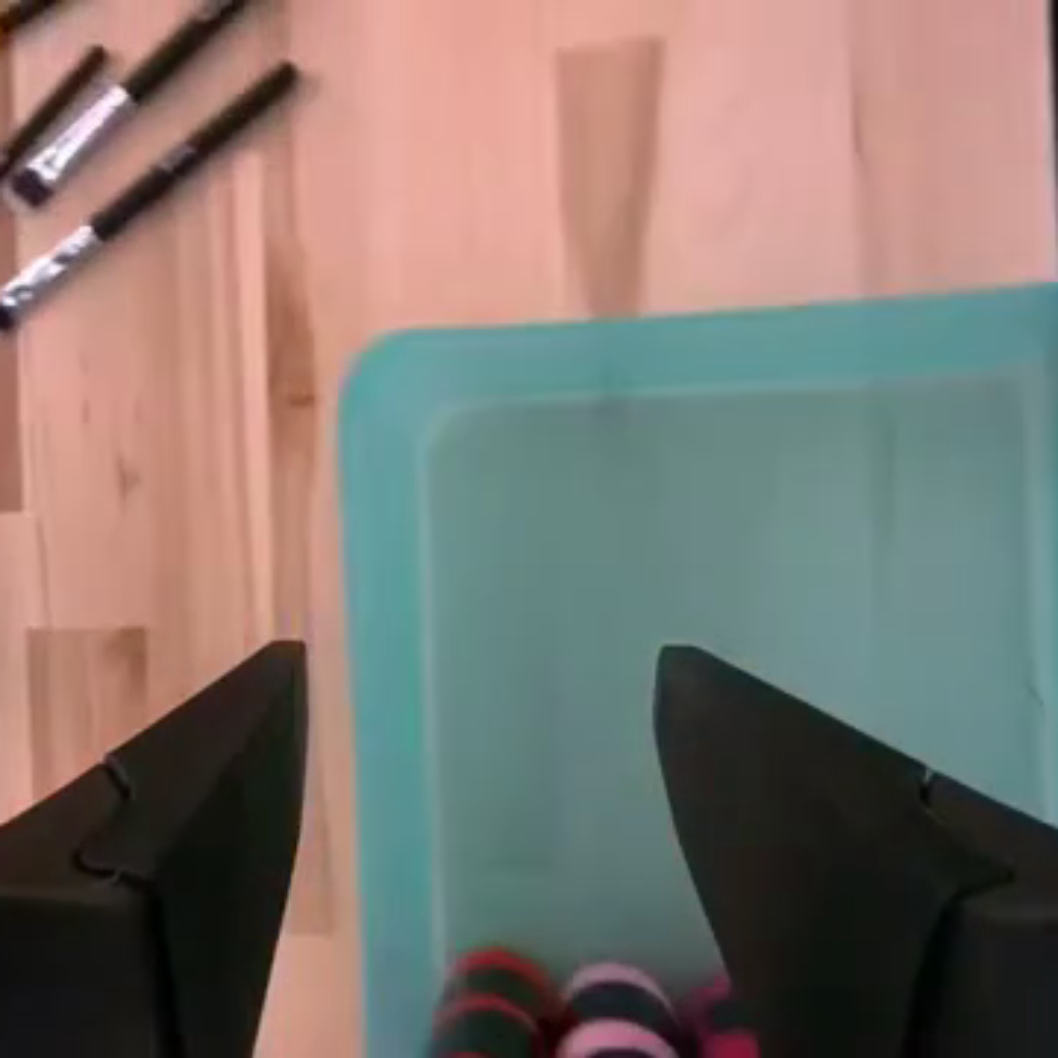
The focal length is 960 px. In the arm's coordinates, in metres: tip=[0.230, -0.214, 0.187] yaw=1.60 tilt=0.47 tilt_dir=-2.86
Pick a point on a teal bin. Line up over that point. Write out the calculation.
Teal bin: at (877, 495)
Where the gripper would land: (503, 662)
Offset right in the image: about 0.106 m
Offset up in the image: about 0.048 m
Image right, in the arm's axes = (cos(yaw), sin(yaw)) = (cos(1.60), sin(1.60)) = (-0.029, 1.000)
Image up, in the arm's axes = (-sin(yaw), cos(yaw)) = (-1.000, -0.029)
Move = offset right * image right + offset up * image up = 0.106 * (-0.029, 1.000) + 0.048 * (-1.000, -0.029) = (-0.051, 0.105) m
Target = tip + move = (0.230, -0.214) + (-0.051, 0.105) = (0.179, -0.109) m
Distance to move = sqrt((-0.051)^2 + 0.105^2) = 0.117 m
Lined up to begin with (within 0.02 m)? 0.117 >= 0.02, so no
